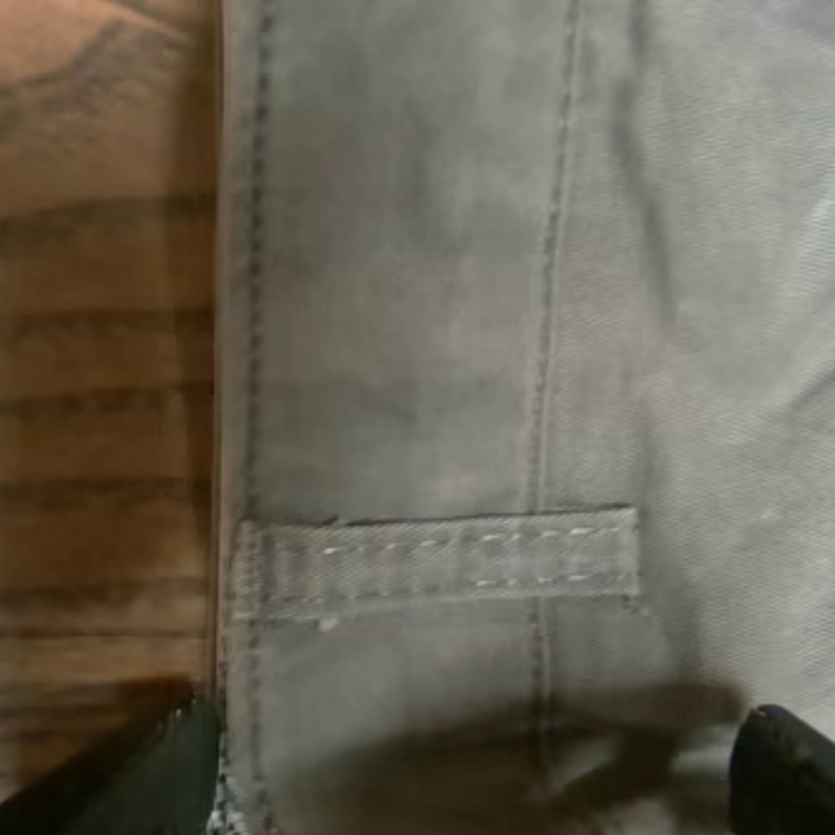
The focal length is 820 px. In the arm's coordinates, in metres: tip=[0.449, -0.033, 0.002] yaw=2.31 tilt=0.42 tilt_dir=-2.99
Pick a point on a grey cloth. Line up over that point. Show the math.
Grey cloth: at (788, 270)
Where the gripper would land: (455, 705)
Error right in the image ~ 0.044 m
Error up in the image ~ 0.056 m
Image right, in the arm's axes = (cos(yaw), sin(yaw)) = (cos(2.31), sin(2.31)) = (-0.674, 0.739)
Image up, in the arm's axes = (-sin(yaw), cos(yaw)) = (-0.739, -0.674)
Move = error right * image right + error up * image up = 0.044 * (-0.674, 0.739) + 0.056 * (-0.739, -0.674) = (-0.071, -0.005) m
New position = tip + move = (0.449, -0.033) + (-0.071, -0.005) = (0.378, -0.038) m
Distance to move = sqrt((-0.071)**2 + (-0.005)**2) = 0.071 m
Lined up before moving (within 0.02 m)? 0.071 >= 0.02, so no
